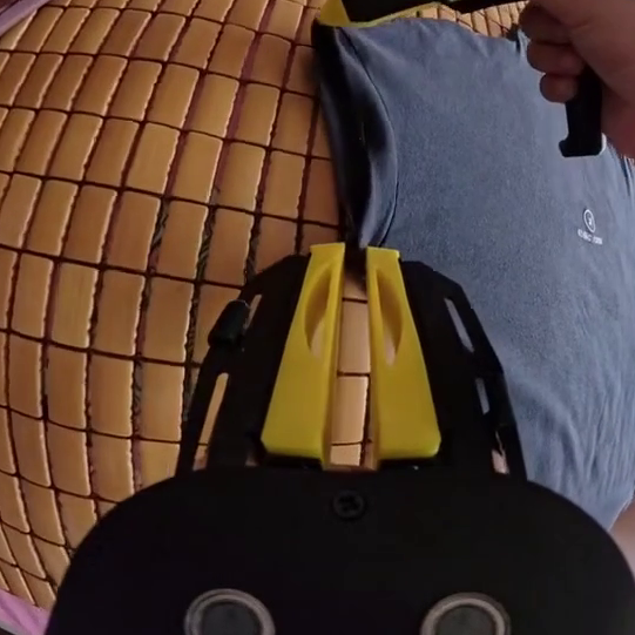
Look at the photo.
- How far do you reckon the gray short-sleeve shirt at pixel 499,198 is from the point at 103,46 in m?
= 0.315
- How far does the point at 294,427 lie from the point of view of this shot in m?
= 0.071
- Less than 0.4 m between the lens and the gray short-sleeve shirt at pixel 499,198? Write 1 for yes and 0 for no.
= 1
